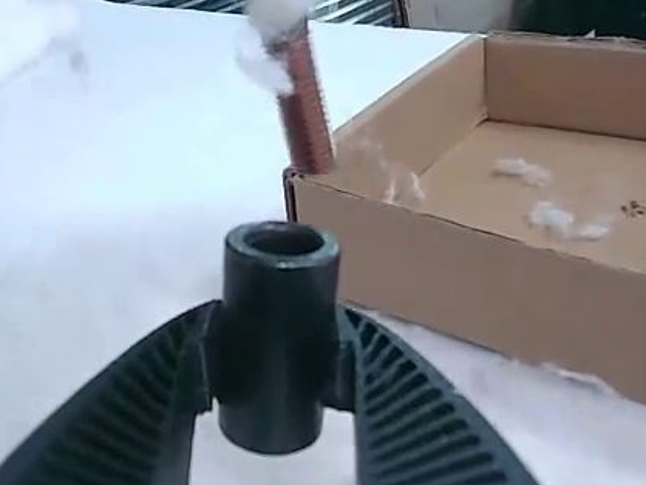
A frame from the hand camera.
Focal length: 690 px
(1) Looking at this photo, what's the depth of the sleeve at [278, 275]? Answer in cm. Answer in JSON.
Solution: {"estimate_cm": 11.8}
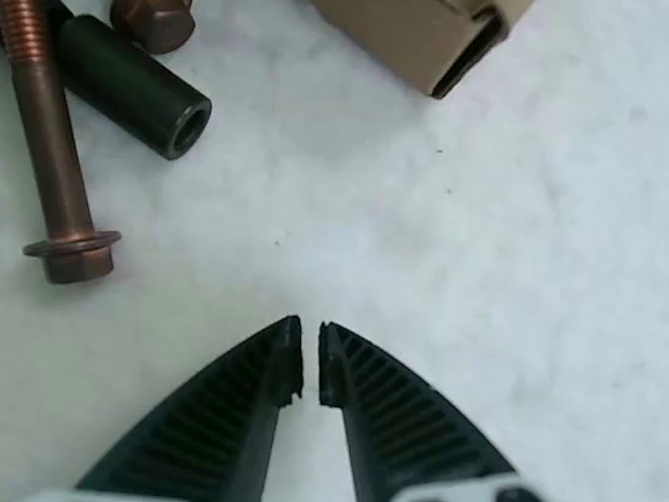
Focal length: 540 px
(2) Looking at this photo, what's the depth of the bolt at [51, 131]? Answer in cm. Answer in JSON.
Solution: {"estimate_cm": 12.8}
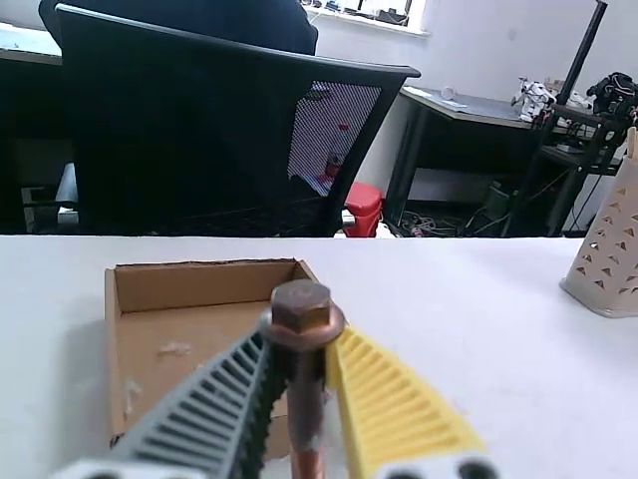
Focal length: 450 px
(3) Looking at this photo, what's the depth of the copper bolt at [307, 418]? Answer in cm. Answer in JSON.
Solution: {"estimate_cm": 12.7}
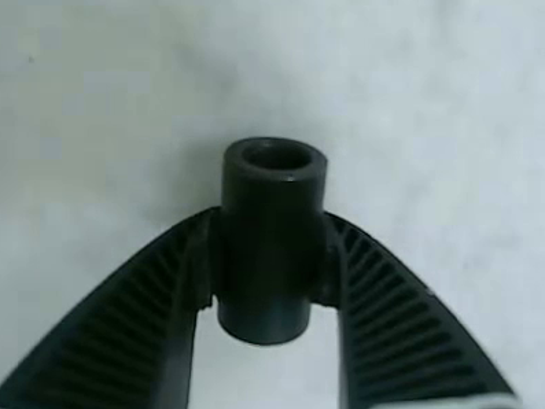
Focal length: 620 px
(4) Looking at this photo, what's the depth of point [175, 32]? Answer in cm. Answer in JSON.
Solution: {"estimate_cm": 13.5}
